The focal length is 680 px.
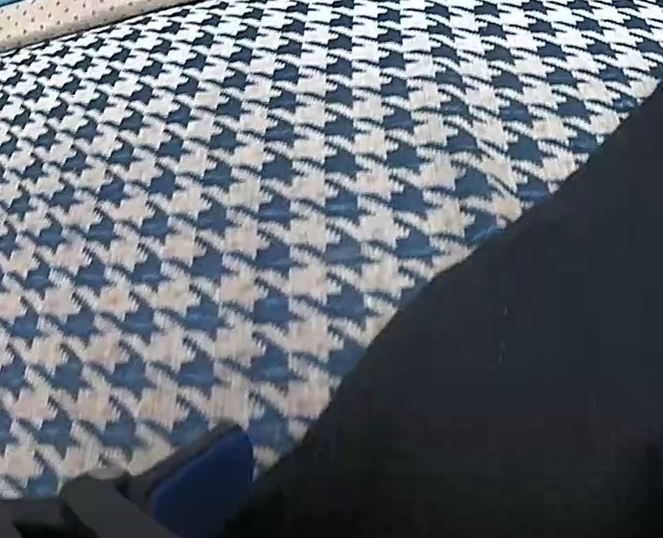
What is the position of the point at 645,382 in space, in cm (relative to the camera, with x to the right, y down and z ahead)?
(8.2, 3.0, 16.3)

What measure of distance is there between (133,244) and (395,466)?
0.146 metres

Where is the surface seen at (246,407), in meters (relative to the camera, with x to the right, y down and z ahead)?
(-0.027, 0.042, 0.208)

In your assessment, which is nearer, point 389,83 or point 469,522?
point 469,522

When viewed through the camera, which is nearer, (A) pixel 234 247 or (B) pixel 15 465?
(B) pixel 15 465

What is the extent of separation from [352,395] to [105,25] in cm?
33.3

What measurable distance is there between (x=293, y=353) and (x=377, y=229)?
2.27 inches

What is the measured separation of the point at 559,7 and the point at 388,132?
13.2cm

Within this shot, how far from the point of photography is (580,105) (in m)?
0.269

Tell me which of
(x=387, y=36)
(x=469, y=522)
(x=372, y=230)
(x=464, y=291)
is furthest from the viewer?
(x=387, y=36)

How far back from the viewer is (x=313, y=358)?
21.5 cm

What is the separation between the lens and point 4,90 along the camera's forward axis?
362 mm

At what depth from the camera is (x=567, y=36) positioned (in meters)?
0.303

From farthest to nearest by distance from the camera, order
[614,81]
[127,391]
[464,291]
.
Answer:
[614,81] > [127,391] > [464,291]

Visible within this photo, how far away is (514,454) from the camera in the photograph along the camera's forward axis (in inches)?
6.30

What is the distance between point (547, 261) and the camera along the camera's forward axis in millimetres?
189

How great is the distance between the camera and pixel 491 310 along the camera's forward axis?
183 mm

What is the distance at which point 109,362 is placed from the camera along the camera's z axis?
226 mm

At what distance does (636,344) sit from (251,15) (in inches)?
11.13

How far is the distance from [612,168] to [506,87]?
86mm

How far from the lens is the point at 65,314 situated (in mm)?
244

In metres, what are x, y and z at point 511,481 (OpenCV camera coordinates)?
(0.042, 0.052, 0.156)

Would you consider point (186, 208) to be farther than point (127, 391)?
Yes
